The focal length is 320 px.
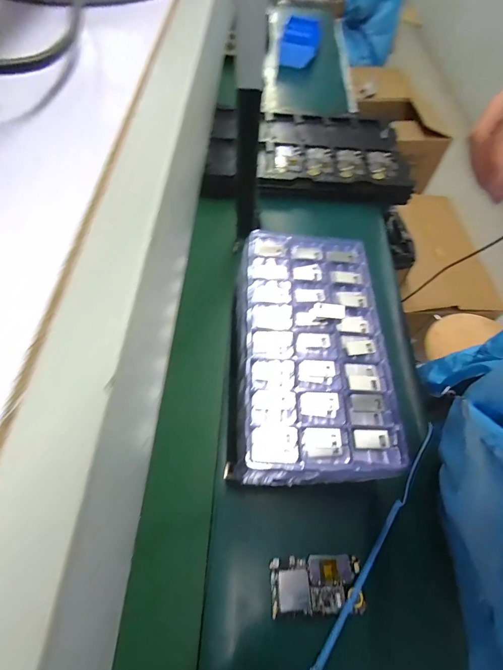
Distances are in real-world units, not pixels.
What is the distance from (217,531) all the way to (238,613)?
0.122 meters

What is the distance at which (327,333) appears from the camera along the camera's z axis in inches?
19.03

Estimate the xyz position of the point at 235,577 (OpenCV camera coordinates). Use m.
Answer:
(-0.025, 0.382, 0.503)

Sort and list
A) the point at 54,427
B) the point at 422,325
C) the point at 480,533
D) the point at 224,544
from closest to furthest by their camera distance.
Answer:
1. the point at 54,427
2. the point at 480,533
3. the point at 224,544
4. the point at 422,325

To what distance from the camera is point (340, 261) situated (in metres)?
0.564

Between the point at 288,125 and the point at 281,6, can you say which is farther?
the point at 281,6

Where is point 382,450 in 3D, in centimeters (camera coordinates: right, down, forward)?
(16.9, 14.9, 41.4)

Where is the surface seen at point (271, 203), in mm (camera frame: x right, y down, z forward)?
(50, -327, 797)

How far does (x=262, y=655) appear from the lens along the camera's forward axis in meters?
0.439

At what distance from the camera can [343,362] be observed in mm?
458

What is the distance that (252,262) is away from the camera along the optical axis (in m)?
0.528

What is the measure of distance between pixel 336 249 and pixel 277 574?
1.698 feet

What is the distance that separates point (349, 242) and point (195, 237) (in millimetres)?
312

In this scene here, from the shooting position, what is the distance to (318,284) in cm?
52.8

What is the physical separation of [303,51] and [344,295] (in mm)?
1239

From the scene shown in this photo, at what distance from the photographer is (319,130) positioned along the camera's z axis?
3.092 ft

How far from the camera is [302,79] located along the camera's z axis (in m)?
1.288

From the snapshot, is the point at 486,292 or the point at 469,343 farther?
the point at 486,292

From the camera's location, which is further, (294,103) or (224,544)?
(294,103)

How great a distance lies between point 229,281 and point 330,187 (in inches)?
14.55

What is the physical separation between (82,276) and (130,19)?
22.0 cm

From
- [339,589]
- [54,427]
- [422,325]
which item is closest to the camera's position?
[54,427]

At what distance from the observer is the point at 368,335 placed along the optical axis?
1.607ft
